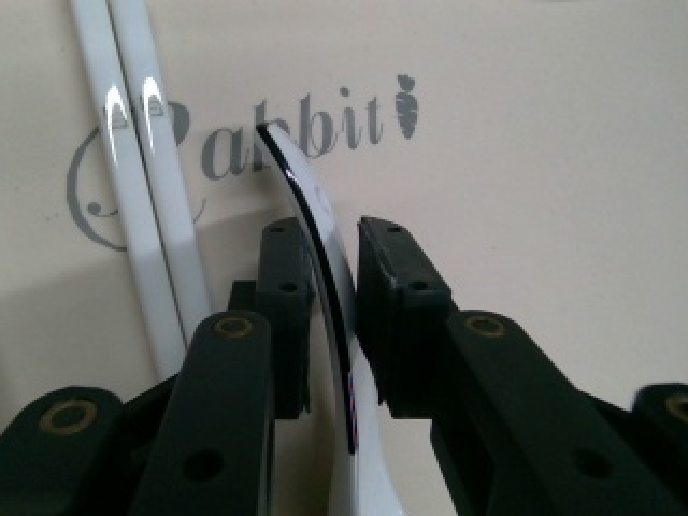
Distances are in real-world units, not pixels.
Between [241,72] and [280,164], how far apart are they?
0.031m

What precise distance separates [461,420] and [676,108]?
0.733ft

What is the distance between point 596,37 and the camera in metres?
0.198

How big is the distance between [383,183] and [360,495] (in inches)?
3.08

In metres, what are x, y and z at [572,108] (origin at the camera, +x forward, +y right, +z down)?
(0.183, 0.085, -0.056)

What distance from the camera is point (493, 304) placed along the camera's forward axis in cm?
14.7

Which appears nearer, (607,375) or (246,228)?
(246,228)

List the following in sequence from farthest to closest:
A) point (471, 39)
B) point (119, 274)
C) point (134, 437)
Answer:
point (471, 39), point (119, 274), point (134, 437)

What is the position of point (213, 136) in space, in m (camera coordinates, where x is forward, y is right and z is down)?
(0.108, -0.031, -0.029)

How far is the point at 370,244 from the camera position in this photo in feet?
0.303

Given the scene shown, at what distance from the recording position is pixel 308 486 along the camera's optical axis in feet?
0.332

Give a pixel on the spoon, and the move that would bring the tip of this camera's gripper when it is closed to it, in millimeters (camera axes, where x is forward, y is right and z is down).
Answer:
[319,226], offset (-18, -5, -8)

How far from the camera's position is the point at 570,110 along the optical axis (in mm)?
182

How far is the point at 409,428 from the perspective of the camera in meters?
0.124

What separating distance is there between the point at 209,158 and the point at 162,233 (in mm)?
22

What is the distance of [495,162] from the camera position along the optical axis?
0.513 feet

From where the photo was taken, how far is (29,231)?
0.087m

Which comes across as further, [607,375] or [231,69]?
[607,375]
